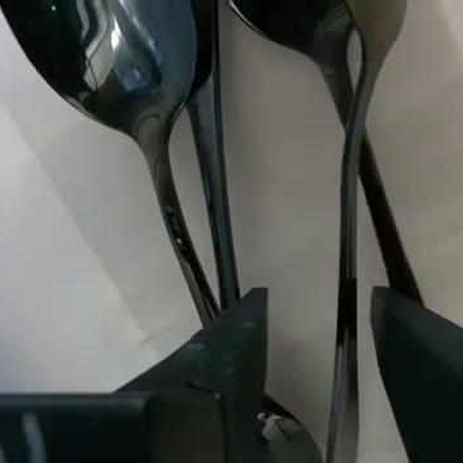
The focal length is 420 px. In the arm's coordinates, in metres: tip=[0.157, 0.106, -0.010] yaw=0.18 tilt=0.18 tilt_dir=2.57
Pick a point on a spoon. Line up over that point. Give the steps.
Spoon: at (109, 49)
Where the gripper would land: (324, 303)
Error right in the picture ≈ -0.041 m
Error up in the picture ≈ 0.060 m
Picture right, in the arm's axes = (cos(yaw), sin(yaw)) = (cos(0.18), sin(0.18)) = (0.984, 0.179)
Picture up, in the arm's axes = (-sin(yaw), cos(yaw)) = (-0.179, 0.984)
Move = error right · picture right + error up · picture up = -0.041 · (0.984, 0.179) + 0.060 · (-0.179, 0.984) = (-0.051, 0.052) m
New position = tip + move = (0.157, 0.106) + (-0.051, 0.052) = (0.106, 0.158) m
Distance to move = √((-0.051)² + 0.052²) = 0.073 m
Lined up before moving (within 0.02 m)? 0.073 ≥ 0.02, so no
